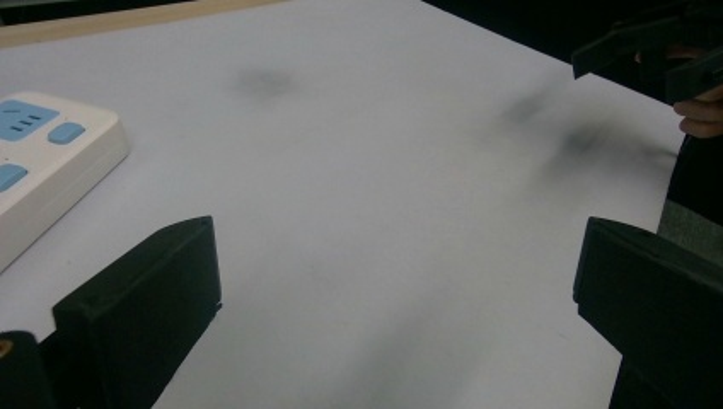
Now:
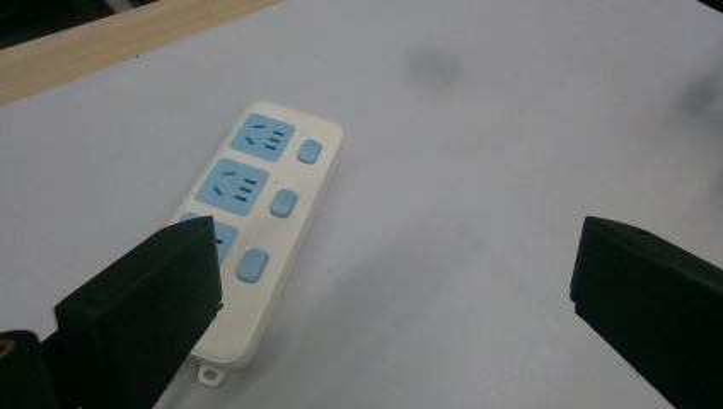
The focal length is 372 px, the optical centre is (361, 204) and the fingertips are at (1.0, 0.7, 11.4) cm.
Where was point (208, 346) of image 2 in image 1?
out of view
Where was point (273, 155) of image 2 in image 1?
[16, 136]
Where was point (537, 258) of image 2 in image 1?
[339, 242]
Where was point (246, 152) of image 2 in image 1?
out of view
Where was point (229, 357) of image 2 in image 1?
out of view
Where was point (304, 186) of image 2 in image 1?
[41, 163]
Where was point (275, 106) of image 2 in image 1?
[42, 96]
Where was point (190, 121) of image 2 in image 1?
out of view
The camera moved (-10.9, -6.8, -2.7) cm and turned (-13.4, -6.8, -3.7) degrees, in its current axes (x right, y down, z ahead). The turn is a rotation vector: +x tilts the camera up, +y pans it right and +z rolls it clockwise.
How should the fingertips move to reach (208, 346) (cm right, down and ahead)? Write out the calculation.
Same point in image 1: out of view, so can't triangulate
Depth by eye ≈ 18.0 cm
Right of the camera = (x − centre x) × depth / focal length = (208 − 361) × 18.0 / 372 = -7.4 cm
Down from the camera = (y − centre y) × depth / focal length = (346 − 204) × 18.0 / 372 = 6.9 cm
From the fingertips = (right, down, depth) − fingertips = (-7.4, 6.9, 18.0) − (1.0, 0.7, 11.4) = (-8.4, 6.2, 6.6) cm
Between the fingers? no
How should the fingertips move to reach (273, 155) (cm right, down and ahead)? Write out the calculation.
Same point in image 1: (16, 136)
Lens distortion: small
Without the rotation = (16, 136) rotated by (13.4, 6.8, 3.7) degrees = (76, 31)
Parallax in x = 76 − 273 = -197 px
Pixels from centre = 76 − 361 = -285 px
Depth = (focal length × move right − pixels from centre × move ahead) / parallax = (372 × (-10.9) − (-285) × (-2.7)) / (-197) = (-4054.8 − 769.5) / (-197) = -4824.3 / (-197) = 24.5 cm
Right of the camera = (x − centre x) × depth / focal length = (273 − 361) × 24.5 / 372 = -5.8 cm
Down from the camera = (y − centre y) × depth / focal length = (155 − 204) × 24.5 / 372 = -3.2 cm
From the fingertips = (right, down, depth) − fingertips = (-5.8, -3.2, 24.5) − (1.0, 0.7, 11.4) = (-6.8, -3.9, 13.1) cm
Between the fingers? no
